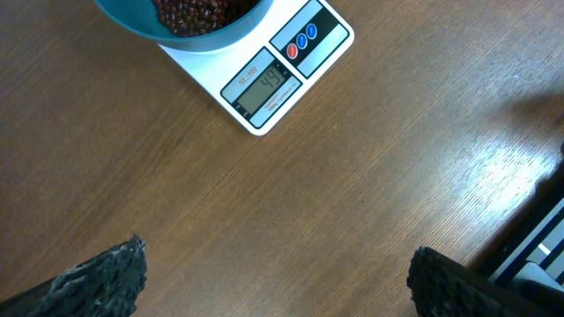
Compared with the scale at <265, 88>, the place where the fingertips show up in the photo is lower.
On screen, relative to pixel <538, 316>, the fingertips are higher.
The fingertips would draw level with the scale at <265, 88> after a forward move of 0.23 m.
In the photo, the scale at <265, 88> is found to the left of the gripper.
